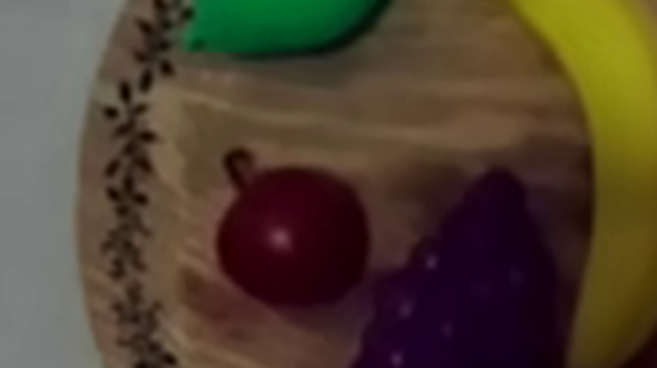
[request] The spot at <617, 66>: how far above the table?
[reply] 38 mm
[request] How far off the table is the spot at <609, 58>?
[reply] 37 mm
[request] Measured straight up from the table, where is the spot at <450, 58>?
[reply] 0 mm
